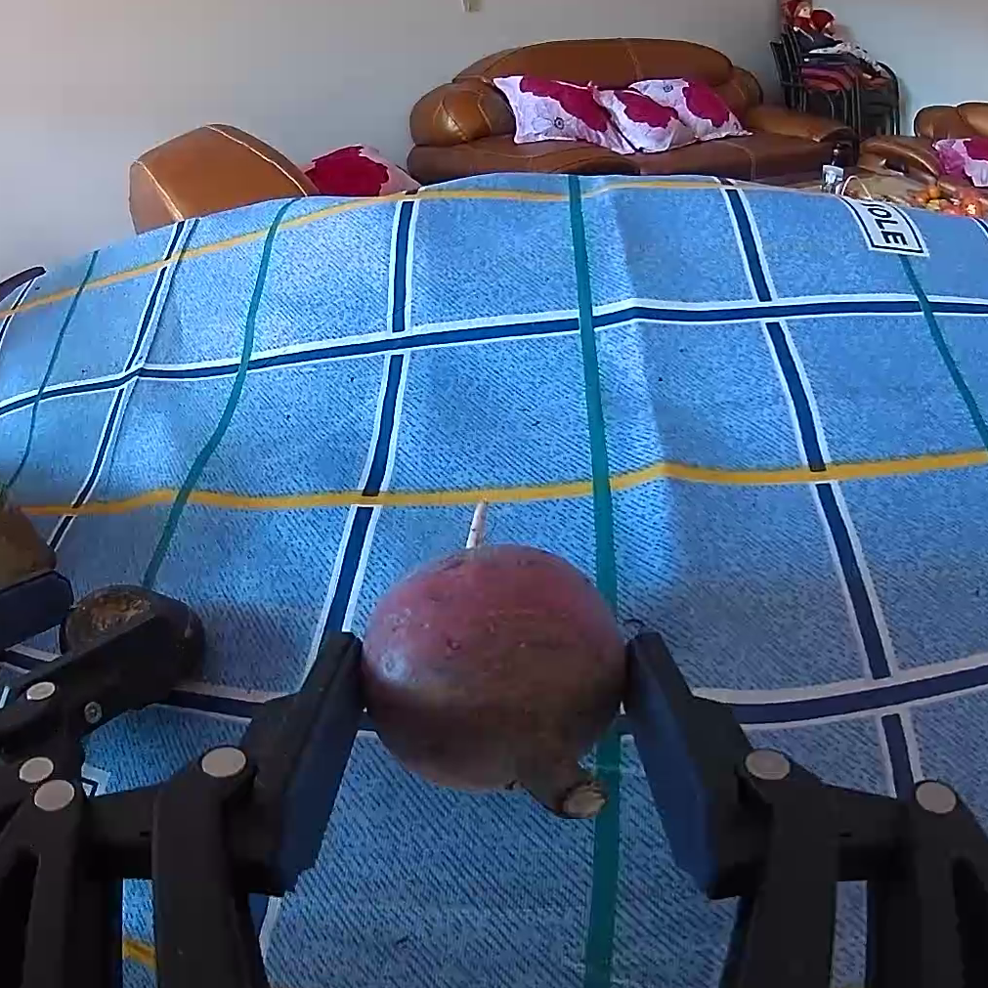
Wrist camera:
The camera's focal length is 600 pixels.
Operator: In camera depth, does carrying the reddish-purple fruit near 494,668 to the blue checked cloth near 679,405 take it farther from the lens or closer to the lens?
Robot: Farther.
Operator: Toward which side of the frame must the reddish-purple fruit near 494,668 be moved to get to the blue checked cloth near 679,405? Say left or right.
Robot: Right.
Operator: Does the reddish-purple fruit near 494,668 measure narrower than 0.027 m? Reply YES or NO.
Robot: NO.
